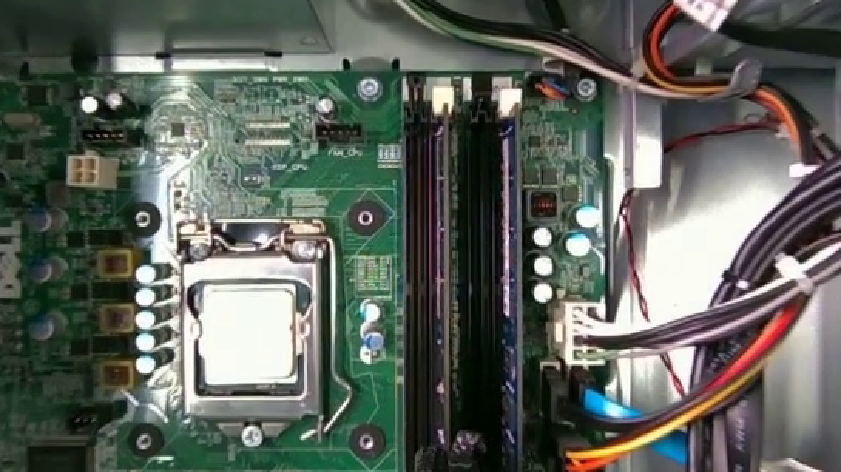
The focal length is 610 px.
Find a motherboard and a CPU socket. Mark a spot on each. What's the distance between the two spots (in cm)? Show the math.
Motherboard: at (213, 295), depth ≈ 20.1 cm
CPU socket: at (253, 276), depth ≈ 20.2 cm
Gap in the image plane ≈ 1.4 cm
Depth gap = 20.2 - 20.1 = 0.1 cm
Straight-line distance = √(gap in the image plane² + depth gap²) = √(1.4² + 0.1²) = 1.4 cm
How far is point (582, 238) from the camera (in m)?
0.199
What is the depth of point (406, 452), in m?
0.202
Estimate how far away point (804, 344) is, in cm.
22.3
